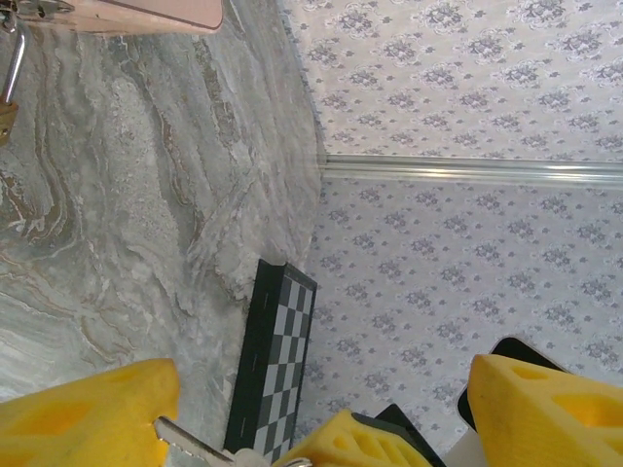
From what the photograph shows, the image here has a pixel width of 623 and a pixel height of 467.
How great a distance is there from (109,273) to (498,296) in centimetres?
70.4

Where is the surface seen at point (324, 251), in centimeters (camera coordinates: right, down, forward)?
(1.9, 3.9, 86.6)

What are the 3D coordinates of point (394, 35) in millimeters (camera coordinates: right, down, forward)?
(122, -308, 588)

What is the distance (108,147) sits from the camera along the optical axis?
27.0 centimetres

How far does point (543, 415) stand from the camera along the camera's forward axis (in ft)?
0.205

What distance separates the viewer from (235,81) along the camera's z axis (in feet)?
1.424

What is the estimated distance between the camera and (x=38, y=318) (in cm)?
22.9

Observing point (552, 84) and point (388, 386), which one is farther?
point (388, 386)

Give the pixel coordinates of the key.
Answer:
[186,441]

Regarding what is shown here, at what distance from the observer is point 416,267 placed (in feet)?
2.655

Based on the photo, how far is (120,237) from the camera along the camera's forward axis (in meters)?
0.288

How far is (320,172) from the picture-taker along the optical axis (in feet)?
2.671

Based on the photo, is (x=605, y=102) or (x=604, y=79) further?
(x=605, y=102)

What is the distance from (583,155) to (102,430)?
0.925 metres

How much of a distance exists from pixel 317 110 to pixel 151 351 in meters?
0.592

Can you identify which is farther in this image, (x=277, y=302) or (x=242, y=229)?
(x=277, y=302)

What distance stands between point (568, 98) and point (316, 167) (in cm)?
45.9

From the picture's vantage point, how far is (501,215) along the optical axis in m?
0.811
